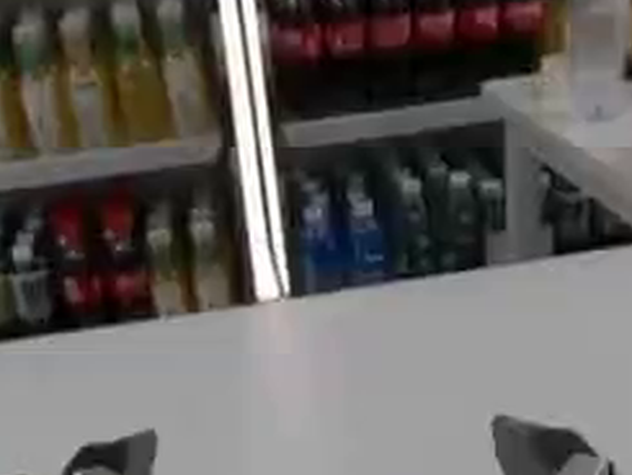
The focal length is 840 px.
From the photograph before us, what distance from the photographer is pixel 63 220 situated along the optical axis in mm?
1352

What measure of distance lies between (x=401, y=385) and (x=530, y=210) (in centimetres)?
77.4

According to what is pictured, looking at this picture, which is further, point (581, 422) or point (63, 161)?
point (63, 161)

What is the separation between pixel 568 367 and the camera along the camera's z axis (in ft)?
1.642

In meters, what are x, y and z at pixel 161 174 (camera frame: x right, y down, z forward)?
(-0.277, -0.112, 1.513)

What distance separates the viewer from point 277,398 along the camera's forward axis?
0.491 meters

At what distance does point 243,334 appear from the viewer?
0.563 m

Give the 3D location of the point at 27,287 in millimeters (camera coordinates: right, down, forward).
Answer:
(-456, 80, 1323)

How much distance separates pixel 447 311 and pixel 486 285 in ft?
0.146

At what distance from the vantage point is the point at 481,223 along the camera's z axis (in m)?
1.419

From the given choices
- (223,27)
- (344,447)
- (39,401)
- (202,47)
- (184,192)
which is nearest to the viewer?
(344,447)

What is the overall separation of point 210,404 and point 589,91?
0.661m

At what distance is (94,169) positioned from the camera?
1.271 m

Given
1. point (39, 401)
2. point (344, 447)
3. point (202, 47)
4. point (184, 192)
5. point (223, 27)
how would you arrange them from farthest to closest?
point (184, 192) > point (202, 47) > point (223, 27) > point (39, 401) > point (344, 447)

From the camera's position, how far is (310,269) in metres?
1.370

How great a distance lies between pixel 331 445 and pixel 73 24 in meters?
0.976

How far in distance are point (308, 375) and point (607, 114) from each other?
2.009 feet

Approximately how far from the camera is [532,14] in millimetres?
1321

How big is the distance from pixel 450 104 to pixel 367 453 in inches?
37.22

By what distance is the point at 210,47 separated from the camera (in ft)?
4.120

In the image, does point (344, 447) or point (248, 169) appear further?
point (248, 169)

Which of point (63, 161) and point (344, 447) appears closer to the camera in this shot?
point (344, 447)

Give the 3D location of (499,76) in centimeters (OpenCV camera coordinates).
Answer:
(29.2, -25.6, 135.7)
